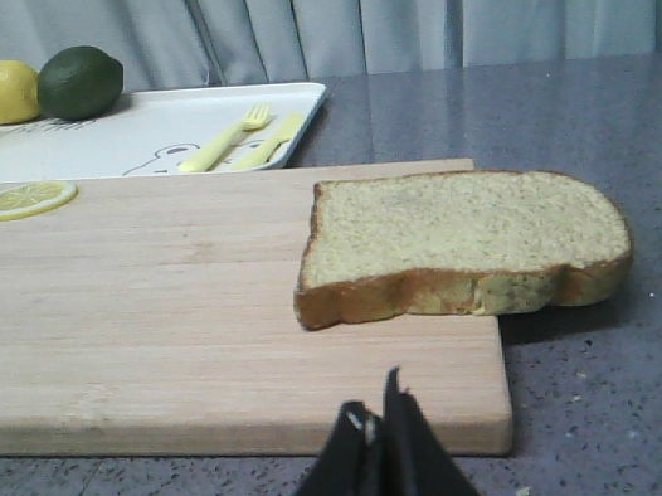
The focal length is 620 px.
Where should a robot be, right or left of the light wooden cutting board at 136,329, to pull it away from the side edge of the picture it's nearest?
right
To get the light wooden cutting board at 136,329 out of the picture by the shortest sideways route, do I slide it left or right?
left
